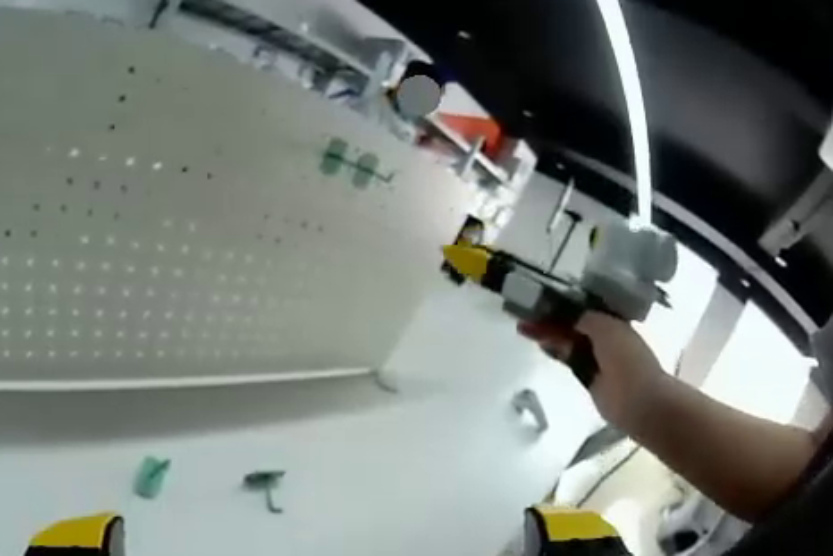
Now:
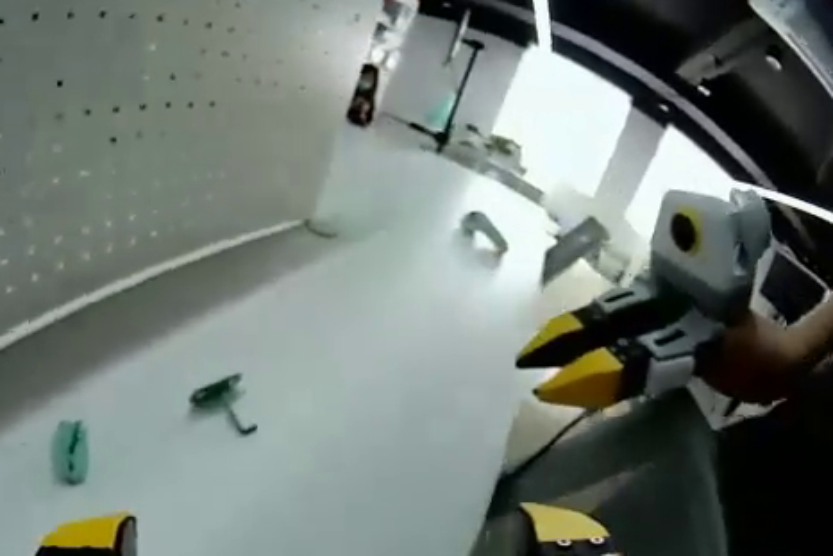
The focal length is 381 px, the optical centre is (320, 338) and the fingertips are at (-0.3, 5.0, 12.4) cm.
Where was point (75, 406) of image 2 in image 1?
[161, 450]
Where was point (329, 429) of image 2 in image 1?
[337, 531]
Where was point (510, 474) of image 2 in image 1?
out of view
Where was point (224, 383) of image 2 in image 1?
[271, 474]
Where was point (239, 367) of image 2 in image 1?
[286, 467]
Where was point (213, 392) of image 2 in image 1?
[262, 477]
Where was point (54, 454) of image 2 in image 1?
[136, 474]
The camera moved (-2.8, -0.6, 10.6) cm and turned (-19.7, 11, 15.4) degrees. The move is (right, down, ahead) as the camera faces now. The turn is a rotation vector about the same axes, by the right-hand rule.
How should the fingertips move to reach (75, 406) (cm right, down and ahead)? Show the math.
Same point in image 1: (161, 450)
Lens distortion: too large to triangulate
Depth by eye ~ 23.3 cm
Right of the camera ~ -17.9 cm
Down from the camera ~ 5.0 cm
From the fingertips = (right, down, depth) - fingertips = (-17.9, 5.0, 23.3) - (-0.3, 5.0, 12.4) = (-17.6, 0.0, 10.9) cm
Between the fingers? no
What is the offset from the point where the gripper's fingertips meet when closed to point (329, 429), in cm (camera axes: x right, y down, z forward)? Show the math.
Same point in image 1: (337, 531)
Lens distortion: too large to triangulate
Depth by eye ~ 28.7 cm
Right of the camera = (x - centre x) * depth / focal length = (329 - 320) * 28.7 / 381 = 0.7 cm
Down from the camera = (y - centre y) * depth / focal length = (429 - 338) * 28.7 / 381 = 6.9 cm
From the fingertips = (right, down, depth) - fingertips = (0.7, 6.9, 28.7) - (-0.3, 5.0, 12.4) = (1.0, 1.9, 16.3) cm
Between the fingers? no
